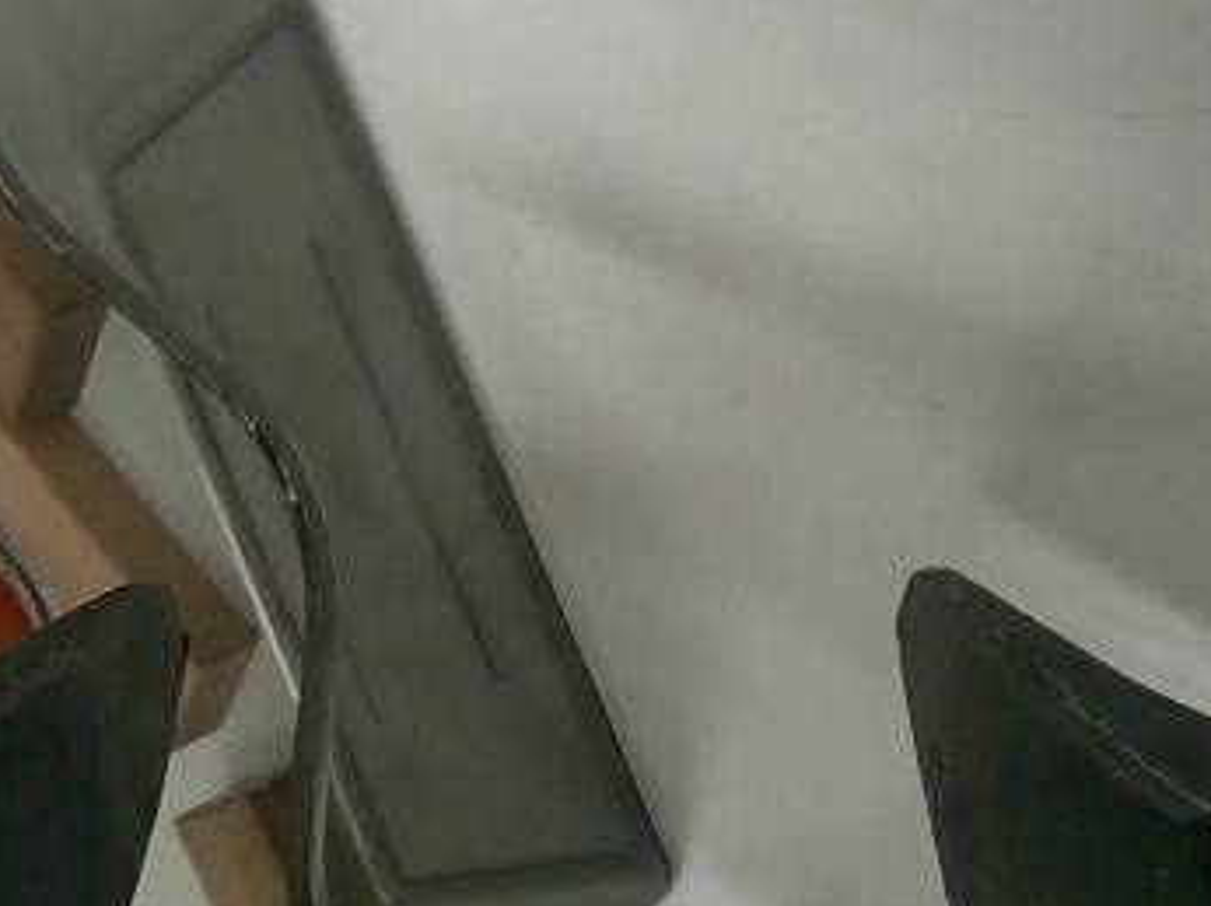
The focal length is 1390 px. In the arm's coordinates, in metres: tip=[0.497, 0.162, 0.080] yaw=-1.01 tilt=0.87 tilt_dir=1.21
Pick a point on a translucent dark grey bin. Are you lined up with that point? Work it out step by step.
Translucent dark grey bin: pixel (491, 732)
Going straight down, the gripper lands at: (759, 502)
Offset right in the picture ≈ -0.048 m
Offset up in the picture ≈ -0.047 m
Picture right, in the arm's axes = (cos(yaw), sin(yaw)) = (cos(-1.01), sin(-1.01)) = (0.532, -0.847)
Picture up, in the arm's axes = (-sin(yaw), cos(yaw)) = (0.847, 0.532)
Move = offset right · picture right + offset up · picture up = -0.048 · (0.532, -0.847) + (-0.047) · (0.847, 0.532) = (-0.065, 0.016) m
New position = tip + move = (0.497, 0.162) + (-0.065, 0.016) = (0.432, 0.178) m
Distance to move = √((-0.065)² + 0.016²) = 0.067 m
Lined up (within 0.02 m)? 0.067 ≥ 0.02, so no
